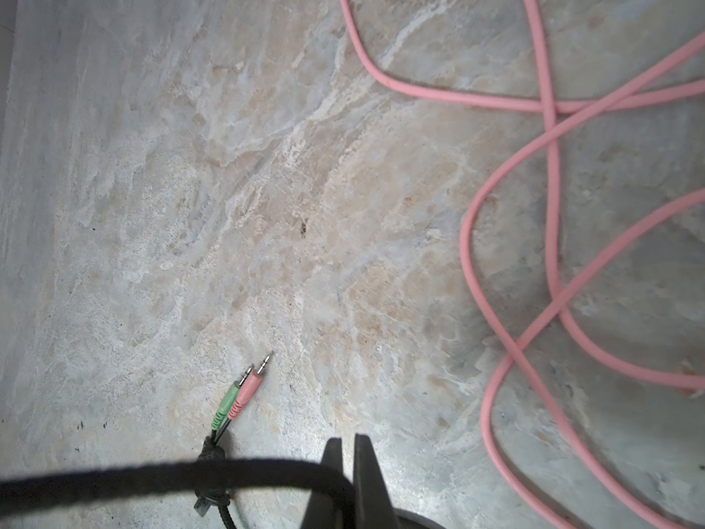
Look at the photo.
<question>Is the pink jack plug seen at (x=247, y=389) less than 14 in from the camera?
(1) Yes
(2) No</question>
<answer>(1) Yes</answer>
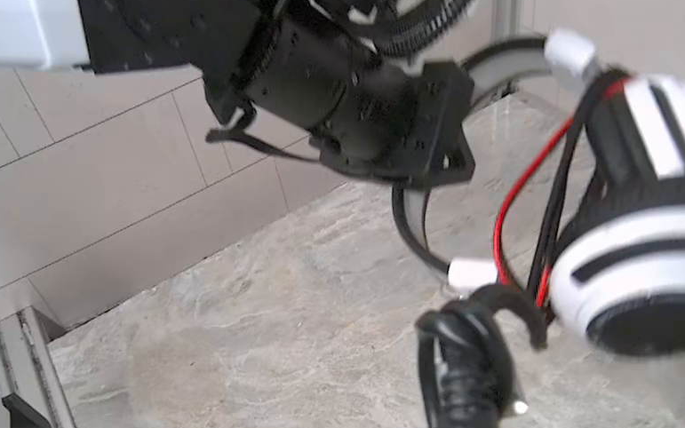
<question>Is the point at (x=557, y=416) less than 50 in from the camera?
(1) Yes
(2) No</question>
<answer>(1) Yes</answer>
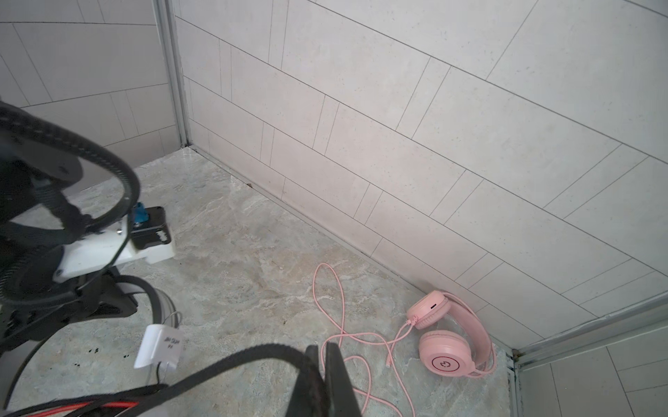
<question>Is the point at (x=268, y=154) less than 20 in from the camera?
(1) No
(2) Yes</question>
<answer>(1) No</answer>
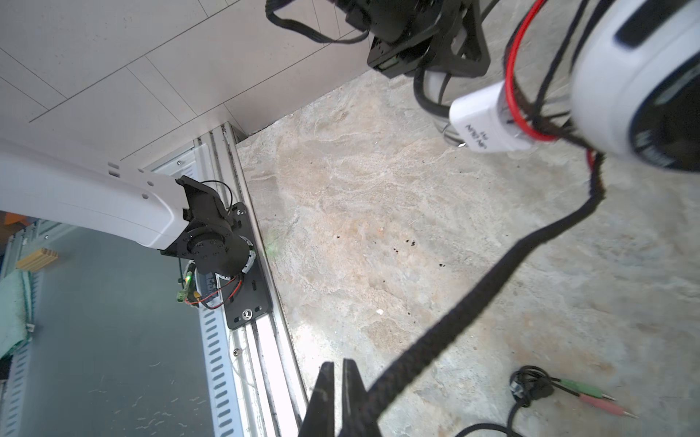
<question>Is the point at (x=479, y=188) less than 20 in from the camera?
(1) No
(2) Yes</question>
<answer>(2) Yes</answer>
